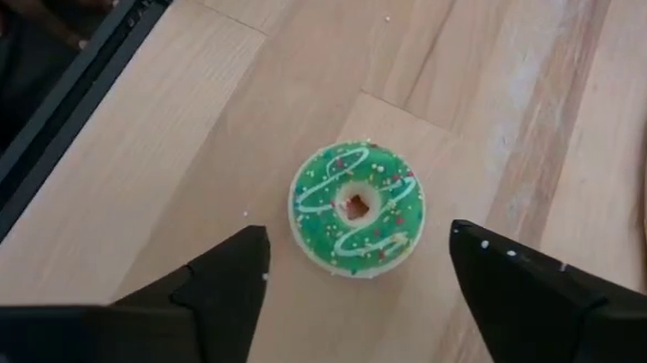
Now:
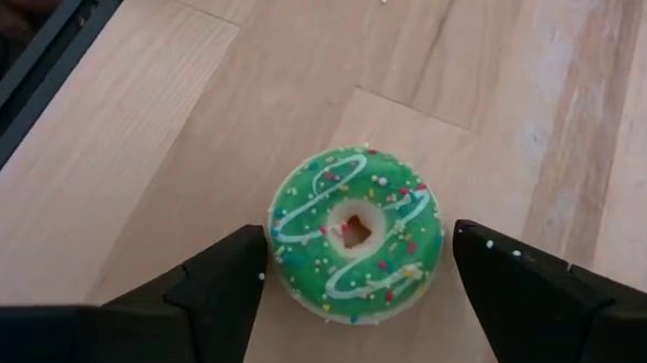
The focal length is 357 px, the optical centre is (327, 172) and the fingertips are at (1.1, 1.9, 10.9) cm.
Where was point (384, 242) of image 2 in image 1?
[379, 216]
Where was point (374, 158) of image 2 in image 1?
[374, 150]
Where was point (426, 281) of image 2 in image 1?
[410, 246]
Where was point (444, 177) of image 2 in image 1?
[429, 168]
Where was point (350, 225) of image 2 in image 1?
[353, 202]
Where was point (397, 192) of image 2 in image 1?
[391, 178]
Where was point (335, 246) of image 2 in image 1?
[341, 217]
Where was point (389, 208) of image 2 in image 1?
[384, 190]
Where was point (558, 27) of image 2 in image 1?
[529, 50]
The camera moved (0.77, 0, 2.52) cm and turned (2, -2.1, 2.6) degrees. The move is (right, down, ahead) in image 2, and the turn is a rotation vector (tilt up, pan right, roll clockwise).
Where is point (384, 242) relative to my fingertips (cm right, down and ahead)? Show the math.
Same point in image 1: (379, 216)
Lens distortion: small
With the camera's turn undone = (379, 216) rotated by (-2, 2.1, -2.6) degrees = (395, 226)
Parallax in y = 226 - 242 = -16 px
Pixels from centre = 226 - 172 = 54 px
Depth = (focal length * move down - pixels from centre * move ahead) / parallax = (357 * 0 - 54 * 2.52) / (-16) = (0 - 136.08) / (-16) = -136.08 / (-16) = 8.5 cm
Right of the camera = (x - centre x) * depth / focal length = (384 - 327) * 8.5 / 357 = 1.4 cm
Down from the camera = (y - centre y) * depth / focal length = (242 - 172) * 8.5 / 357 = 1.7 cm
From the fingertips = (right, down, depth) - fingertips = (1.4, 1.7, 8.5) - (1.1, 1.9, 10.9) = (0.3, -0.2, -2.4) cm
Between the fingers? maybe
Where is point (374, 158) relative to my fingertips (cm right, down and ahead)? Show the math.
Same point in image 1: (374, 150)
Lens distortion: small
With the camera's turn undone = (374, 150) rotated by (-2, 2.1, -2.6) degrees = (387, 160)
Parallax in x = 387 - 374 = 13 px
Pixels from centre = 387 - 327 = 60 px
Depth = (focal length * move right - pixels from centre * move ahead) / parallax = (357 * 0.77 - 60 * 2.52) / 13 = (274.89 - 151.2) / 13 = 123.69 / 13 = 9.5 cm
Right of the camera = (x - centre x) * depth / focal length = (374 - 327) * 9.5 / 357 = 1.3 cm
Down from the camera = (y - centre y) * depth / focal length = (158 - 172) * 9.5 / 357 = -0.4 cm
From the fingertips = (right, down, depth) - fingertips = (1.3, -0.4, 9.5) - (1.1, 1.9, 10.9) = (0.2, -2.3, -1.4) cm
Between the fingers? no
